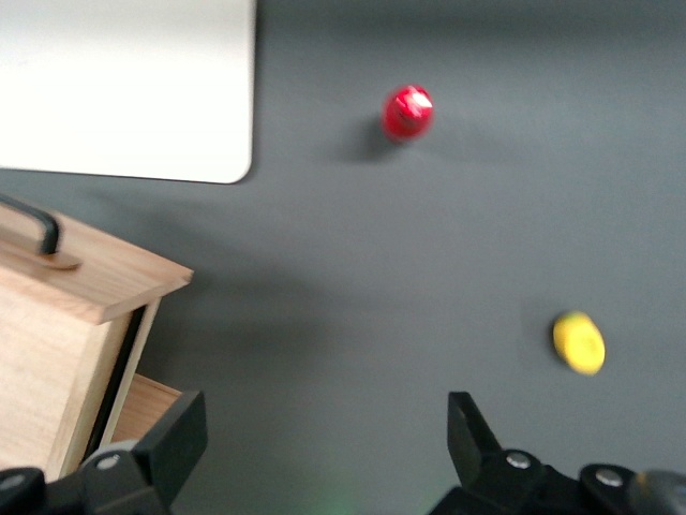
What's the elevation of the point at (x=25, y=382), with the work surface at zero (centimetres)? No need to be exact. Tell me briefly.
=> It's 21 centimeters up.
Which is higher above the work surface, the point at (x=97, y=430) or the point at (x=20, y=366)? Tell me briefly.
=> The point at (x=97, y=430) is higher.
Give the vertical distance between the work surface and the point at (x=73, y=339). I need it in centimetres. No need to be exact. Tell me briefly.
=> It's 21 centimeters up.
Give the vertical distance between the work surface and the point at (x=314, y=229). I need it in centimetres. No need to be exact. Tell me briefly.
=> It's 0 centimeters up.
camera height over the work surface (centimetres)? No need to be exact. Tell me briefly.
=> The camera is at 58 centimeters.
